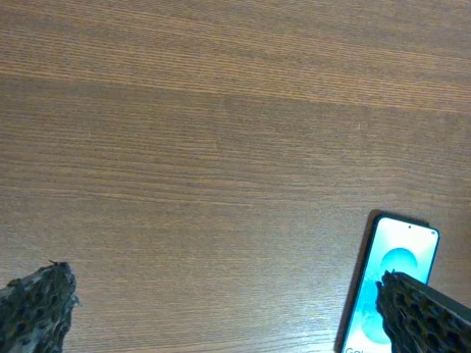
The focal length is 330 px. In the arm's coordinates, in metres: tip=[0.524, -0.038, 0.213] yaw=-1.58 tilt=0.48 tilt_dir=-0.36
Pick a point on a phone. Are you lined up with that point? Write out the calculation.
Phone: pixel (403, 240)
Where the gripper would land: (189, 204)
Gap right in the image ~ 0.220 m
Gap up in the image ~ -0.039 m
Image right, in the arm's axes = (cos(yaw), sin(yaw)) = (cos(-1.58), sin(-1.58)) = (-0.009, -1.000)
Image up, in the arm's axes = (-sin(yaw), cos(yaw)) = (1.000, -0.009)
Move = gap right * image right + gap up * image up = 0.220 * (-0.009, -1.000) + (-0.039) * (1.000, -0.009) = (-0.041, -0.220) m
Target = tip + move = (0.524, -0.038) + (-0.041, -0.220) = (0.483, -0.258) m
Length of the move = sqrt((-0.041)**2 + (-0.220)**2) = 0.224 m
Lined up (within 0.02 m)? 0.224 >= 0.02, so no
